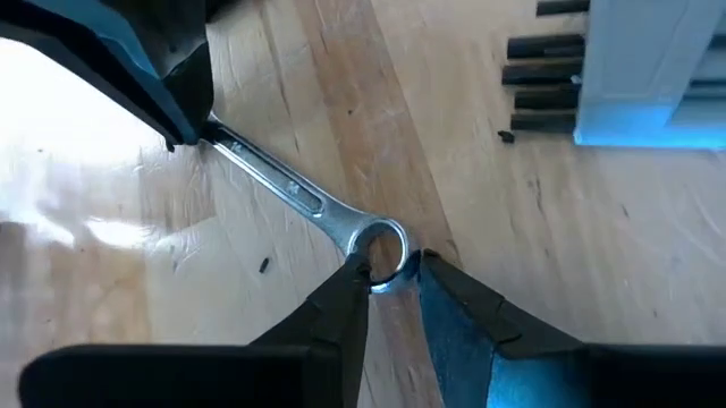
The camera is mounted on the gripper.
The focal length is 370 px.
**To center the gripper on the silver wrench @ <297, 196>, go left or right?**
left

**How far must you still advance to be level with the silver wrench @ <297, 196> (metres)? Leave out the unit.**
0.02

